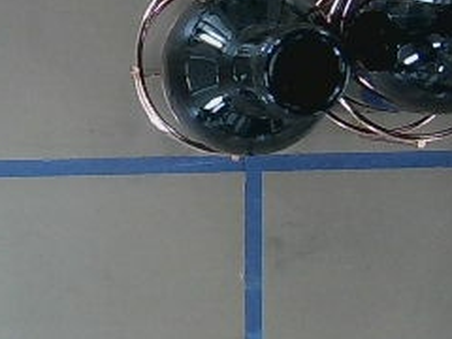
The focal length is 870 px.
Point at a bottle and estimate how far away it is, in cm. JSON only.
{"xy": [277, 51], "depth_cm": 25.4}
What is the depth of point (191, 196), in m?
0.51
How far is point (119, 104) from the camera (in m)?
0.51
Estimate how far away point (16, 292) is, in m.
0.52
